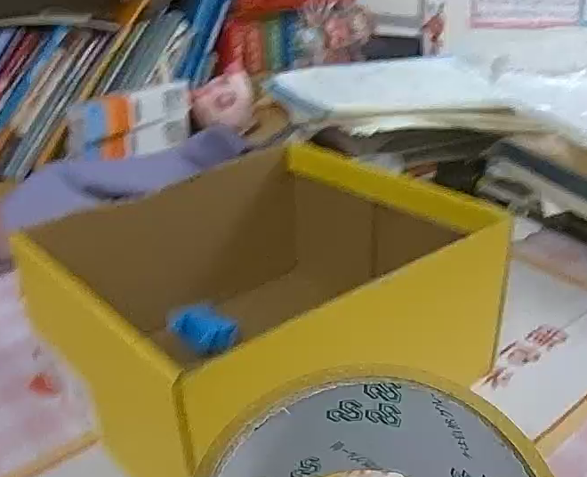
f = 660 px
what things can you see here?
yellow box, small blue object, tape roll, books, papers
Report the depth value at pixel (x=208, y=207). (Unit: cm) A rough figure will do. Answer in a sentence.
Pixel (x=208, y=207) sits about 51 centimeters away.
Figure out the depth difference between pixel (x=190, y=18) and the closer open yellow box near (x=345, y=336)
(Unit: cm) A rough figure will do. Tell me briefly.
Looks like 55 centimeters.
In this picture, how far from the camera is pixel (x=471, y=128)? (Unit: cm) A rough figure will do. Tell me briefly.
Looks like 73 centimeters.
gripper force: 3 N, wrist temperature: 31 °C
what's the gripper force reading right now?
3 N
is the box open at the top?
yes, it's open
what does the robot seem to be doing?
probably putting things in a box or taking them out
